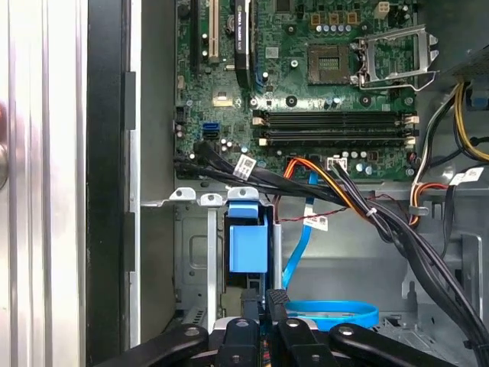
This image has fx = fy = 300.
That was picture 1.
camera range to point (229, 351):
9.2 cm
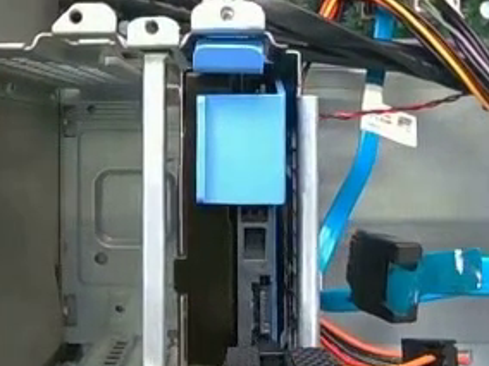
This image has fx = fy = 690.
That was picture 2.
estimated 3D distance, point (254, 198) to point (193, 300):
3.0 cm
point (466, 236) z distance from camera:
32.5 cm
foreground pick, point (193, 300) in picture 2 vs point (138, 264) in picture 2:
point (193, 300) in picture 2
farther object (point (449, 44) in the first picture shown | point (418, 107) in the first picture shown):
point (418, 107) in the first picture shown
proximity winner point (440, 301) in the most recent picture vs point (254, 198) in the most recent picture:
point (254, 198) in the most recent picture
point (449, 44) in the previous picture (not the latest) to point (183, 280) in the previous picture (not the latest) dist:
34.0 cm
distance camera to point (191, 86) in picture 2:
16.5 cm
